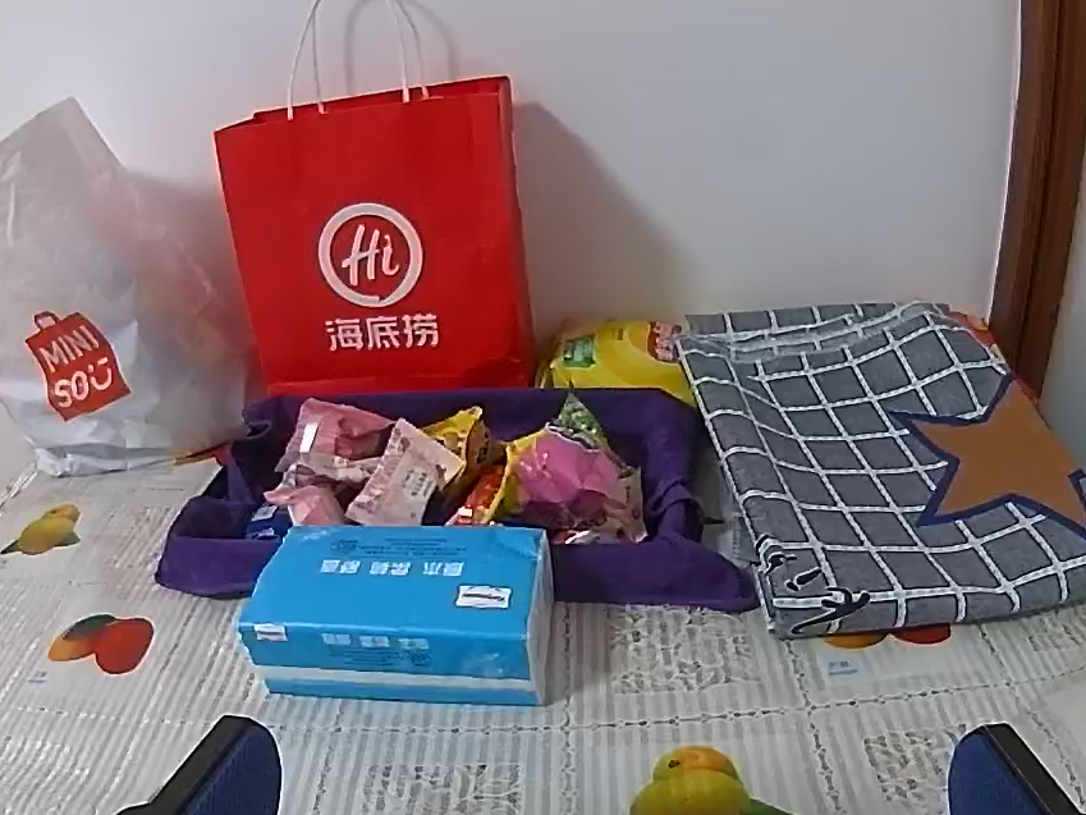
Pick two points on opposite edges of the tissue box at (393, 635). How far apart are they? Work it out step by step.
Actual size ≈ 9.2 cm
Edge pixels: (392, 699), (396, 527)
Size in pixels = √((396 − 392)² + (699 − 527)²) = 172 px
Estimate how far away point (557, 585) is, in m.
0.459
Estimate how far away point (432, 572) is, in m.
0.394
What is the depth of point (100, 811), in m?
0.318
